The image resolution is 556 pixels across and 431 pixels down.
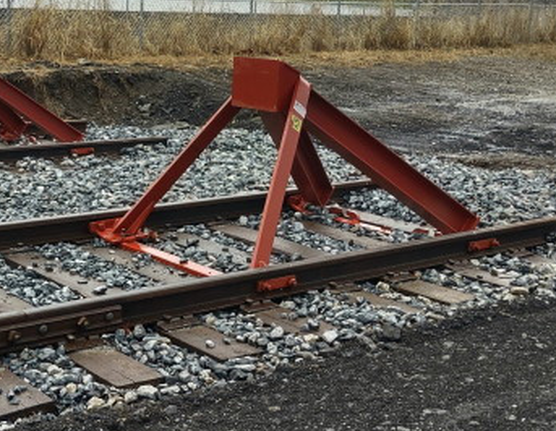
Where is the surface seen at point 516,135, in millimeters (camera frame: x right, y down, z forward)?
(3262, -1107, 14075)

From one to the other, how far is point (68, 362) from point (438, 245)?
10.4 feet

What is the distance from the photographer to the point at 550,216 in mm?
8468

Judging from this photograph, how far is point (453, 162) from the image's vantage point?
11452mm

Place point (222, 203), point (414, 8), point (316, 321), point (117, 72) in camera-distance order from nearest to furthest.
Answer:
point (316, 321)
point (222, 203)
point (117, 72)
point (414, 8)

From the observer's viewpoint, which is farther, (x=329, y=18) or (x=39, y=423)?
(x=329, y=18)

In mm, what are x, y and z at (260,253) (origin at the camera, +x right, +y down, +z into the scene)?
(-113, 235, 6084)

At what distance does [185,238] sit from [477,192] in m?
3.42

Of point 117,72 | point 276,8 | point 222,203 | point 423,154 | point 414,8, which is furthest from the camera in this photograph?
point 414,8

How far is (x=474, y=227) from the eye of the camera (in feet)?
24.9

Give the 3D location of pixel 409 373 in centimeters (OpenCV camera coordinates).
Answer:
(65, 79, 499)

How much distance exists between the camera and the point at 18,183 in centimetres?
899

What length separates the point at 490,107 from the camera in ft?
56.7

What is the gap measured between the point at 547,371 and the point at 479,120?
35.2 feet

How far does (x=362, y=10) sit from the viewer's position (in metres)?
25.3

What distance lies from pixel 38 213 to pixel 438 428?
4452mm

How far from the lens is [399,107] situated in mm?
16470

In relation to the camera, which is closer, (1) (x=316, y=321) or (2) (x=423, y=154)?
(1) (x=316, y=321)

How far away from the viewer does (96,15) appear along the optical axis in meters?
16.8

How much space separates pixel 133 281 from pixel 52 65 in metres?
9.85

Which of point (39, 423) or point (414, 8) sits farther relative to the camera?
point (414, 8)

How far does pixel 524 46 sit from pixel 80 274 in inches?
1053

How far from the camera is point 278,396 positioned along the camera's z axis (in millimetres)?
4591
